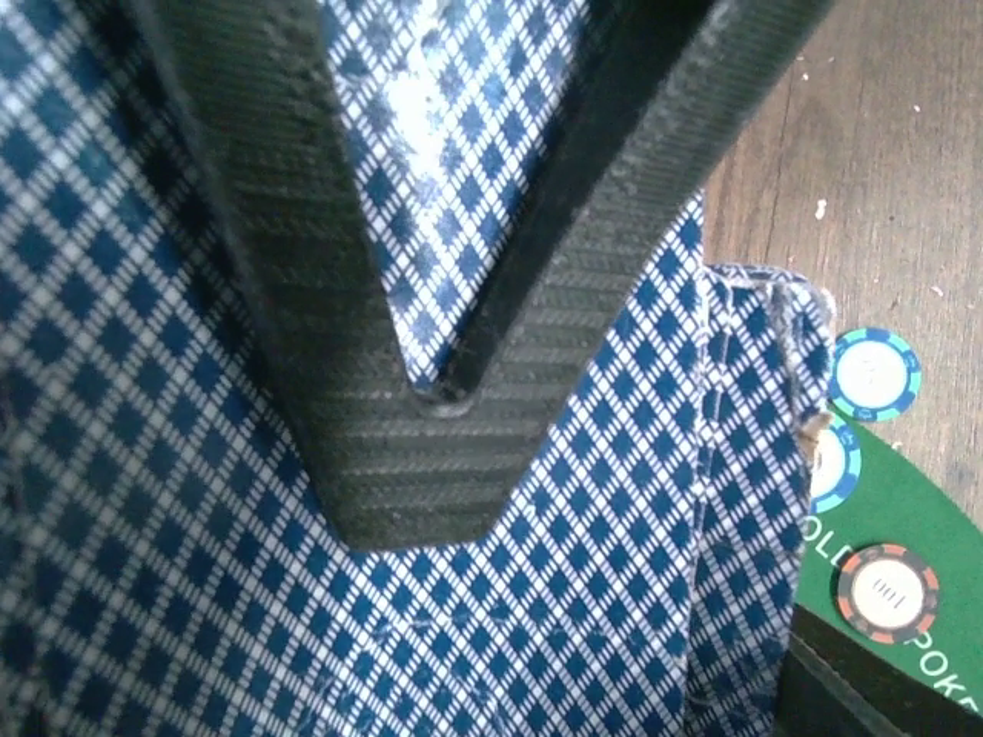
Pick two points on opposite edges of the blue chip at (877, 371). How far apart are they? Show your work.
Actual size ≈ 4.0 cm
Endpoints: (871, 421), (883, 328)
Apparent size = √((883 − 871)² + (421 − 328)²) = 94 px
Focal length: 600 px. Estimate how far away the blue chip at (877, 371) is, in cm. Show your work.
Depth = focal length × actual size / apparent size = 600 × 4.0 / 94 = 25.5 cm
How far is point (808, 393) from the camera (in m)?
0.061
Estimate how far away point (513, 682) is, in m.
0.065
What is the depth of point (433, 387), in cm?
5.5
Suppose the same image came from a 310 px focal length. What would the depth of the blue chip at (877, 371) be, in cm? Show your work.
Depth = focal length × actual size / apparent size = 310 × 4.0 / 94 = 13.2 cm
